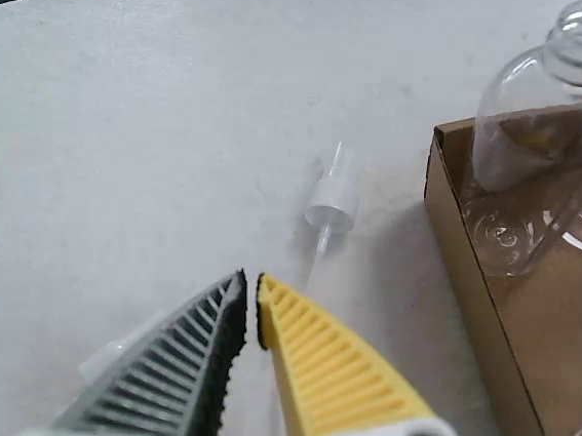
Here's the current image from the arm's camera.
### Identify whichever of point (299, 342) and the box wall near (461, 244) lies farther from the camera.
The more distant is the box wall near (461, 244).

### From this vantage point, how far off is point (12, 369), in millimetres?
Approximately 210 millimetres.

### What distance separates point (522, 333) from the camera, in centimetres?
Around 18.9 centimetres.

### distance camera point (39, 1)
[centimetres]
Somewhere near 36.6 centimetres.

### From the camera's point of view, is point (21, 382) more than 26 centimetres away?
no

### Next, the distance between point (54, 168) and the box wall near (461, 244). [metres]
0.228 metres or so.

